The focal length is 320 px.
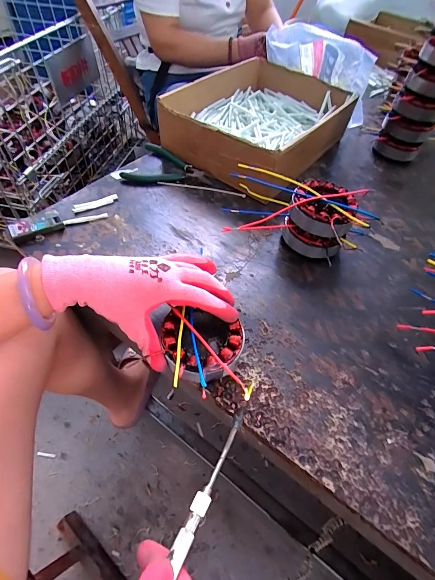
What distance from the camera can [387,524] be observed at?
0.884 ft

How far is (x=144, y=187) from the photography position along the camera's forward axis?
526 mm

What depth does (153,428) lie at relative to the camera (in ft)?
2.694

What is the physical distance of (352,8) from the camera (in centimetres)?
119.9

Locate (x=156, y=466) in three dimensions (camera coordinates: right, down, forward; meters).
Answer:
(-0.148, 0.426, 0.771)

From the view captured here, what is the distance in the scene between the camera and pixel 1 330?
11.01 inches

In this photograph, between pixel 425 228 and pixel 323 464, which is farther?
pixel 425 228

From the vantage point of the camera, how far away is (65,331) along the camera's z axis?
39.5 centimetres

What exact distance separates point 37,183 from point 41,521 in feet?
2.792

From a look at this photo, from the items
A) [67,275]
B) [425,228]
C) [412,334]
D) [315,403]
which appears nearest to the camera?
[67,275]

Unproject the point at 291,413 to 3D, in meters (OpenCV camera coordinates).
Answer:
(0.075, 0.125, 0.322)

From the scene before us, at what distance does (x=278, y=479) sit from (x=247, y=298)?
0.576 metres

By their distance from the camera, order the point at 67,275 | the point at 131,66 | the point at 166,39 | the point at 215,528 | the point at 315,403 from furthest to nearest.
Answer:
the point at 131,66 > the point at 166,39 > the point at 215,528 > the point at 315,403 > the point at 67,275

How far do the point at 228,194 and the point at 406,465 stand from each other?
43.0 centimetres

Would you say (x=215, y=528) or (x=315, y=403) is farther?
(x=215, y=528)

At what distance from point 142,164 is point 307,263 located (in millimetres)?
336

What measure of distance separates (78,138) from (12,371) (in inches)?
37.67

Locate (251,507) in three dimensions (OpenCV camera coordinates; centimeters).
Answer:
(7.6, 49.2, 72.1)

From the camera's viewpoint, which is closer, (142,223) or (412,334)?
(412,334)

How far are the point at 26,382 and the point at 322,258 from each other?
399 mm

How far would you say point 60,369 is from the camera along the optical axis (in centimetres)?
42.4

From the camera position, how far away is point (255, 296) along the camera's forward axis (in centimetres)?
40.9

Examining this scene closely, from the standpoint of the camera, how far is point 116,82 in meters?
1.163
